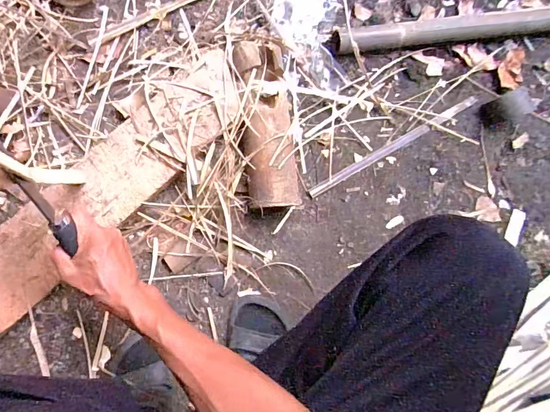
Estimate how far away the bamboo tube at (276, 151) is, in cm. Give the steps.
Opposite edges: (263, 99), (277, 207)
Real size ~ 18.3 cm
Size in pixels = sqrt((277 - 263)**2 + (207 - 99)**2) = 109 px
Focal length ~ 370 px
Distance = focal length * real size / size in pixels = 370 * 18.3 / 109 = 62.1 cm
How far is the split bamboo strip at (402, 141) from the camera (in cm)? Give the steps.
Opposite edges: (308, 195), (477, 98)
Real size ~ 36.1 cm
Size in pixels = sqrt((477 - 308)**2 + (195 - 98)**2) = 195 px
Distance = focal length * real size / size in pixels = 370 * 36.1 / 195 = 68.5 cm
